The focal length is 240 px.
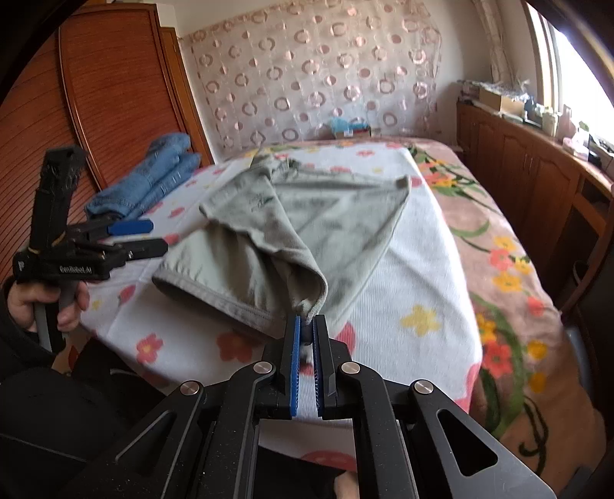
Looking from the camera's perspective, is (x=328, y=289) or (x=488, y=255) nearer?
(x=328, y=289)

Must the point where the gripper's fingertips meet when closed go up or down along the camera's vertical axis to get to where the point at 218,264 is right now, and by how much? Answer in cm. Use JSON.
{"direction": "up", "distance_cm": 4.1}

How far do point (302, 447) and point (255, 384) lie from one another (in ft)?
0.31

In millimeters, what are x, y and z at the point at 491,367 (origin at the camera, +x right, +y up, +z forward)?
(351, -184, 332)

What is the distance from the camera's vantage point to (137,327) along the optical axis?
0.21 m

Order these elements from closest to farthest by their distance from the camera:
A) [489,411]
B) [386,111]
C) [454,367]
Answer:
[454,367] < [489,411] < [386,111]

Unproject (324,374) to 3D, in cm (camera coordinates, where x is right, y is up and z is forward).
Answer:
(0.7, -3.7, 8.0)

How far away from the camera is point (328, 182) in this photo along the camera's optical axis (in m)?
0.31

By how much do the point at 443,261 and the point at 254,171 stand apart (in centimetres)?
27.7

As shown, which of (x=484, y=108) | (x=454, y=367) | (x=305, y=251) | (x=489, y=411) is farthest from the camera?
(x=484, y=108)

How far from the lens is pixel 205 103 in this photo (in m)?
1.84

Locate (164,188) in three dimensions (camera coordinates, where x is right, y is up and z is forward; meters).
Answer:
(-0.307, 0.177, 0.450)

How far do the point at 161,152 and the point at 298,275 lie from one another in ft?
1.57

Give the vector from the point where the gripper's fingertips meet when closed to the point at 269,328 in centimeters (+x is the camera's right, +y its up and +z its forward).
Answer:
(-2.5, -0.4, 3.3)

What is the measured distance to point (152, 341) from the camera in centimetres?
19.1

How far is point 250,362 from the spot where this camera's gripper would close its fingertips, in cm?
6.0

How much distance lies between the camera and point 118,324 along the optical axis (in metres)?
0.21

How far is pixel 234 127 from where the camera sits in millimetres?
1989

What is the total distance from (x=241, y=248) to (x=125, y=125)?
3.789 ft

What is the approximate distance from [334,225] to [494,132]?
1.66 meters

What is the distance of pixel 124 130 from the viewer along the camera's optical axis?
2.518ft

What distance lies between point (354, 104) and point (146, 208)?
6.300 ft

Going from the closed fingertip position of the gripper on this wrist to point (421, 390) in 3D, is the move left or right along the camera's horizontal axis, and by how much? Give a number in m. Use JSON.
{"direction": "right", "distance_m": 0.037}

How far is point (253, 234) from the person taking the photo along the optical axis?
0.22 m

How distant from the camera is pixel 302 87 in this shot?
1638 millimetres

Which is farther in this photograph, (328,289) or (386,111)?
(386,111)
